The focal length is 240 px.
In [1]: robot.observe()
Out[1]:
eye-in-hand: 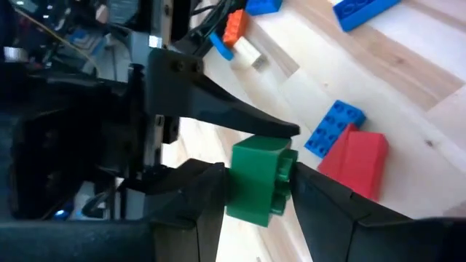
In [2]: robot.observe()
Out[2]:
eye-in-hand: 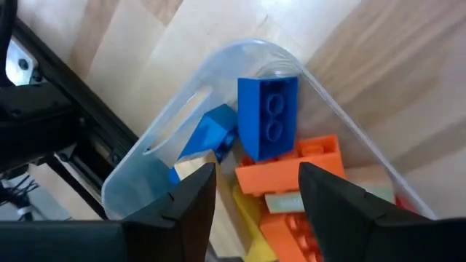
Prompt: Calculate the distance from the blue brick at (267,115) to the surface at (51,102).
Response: 18.3 centimeters

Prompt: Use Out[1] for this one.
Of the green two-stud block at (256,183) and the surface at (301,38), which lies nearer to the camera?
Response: the green two-stud block at (256,183)

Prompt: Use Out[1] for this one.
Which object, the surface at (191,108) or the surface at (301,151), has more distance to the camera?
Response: the surface at (301,151)

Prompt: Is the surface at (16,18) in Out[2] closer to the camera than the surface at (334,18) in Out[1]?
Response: yes

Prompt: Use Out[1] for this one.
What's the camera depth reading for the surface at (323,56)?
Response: 31.2 centimeters

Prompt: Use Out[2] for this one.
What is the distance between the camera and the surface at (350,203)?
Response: 6.7 centimeters

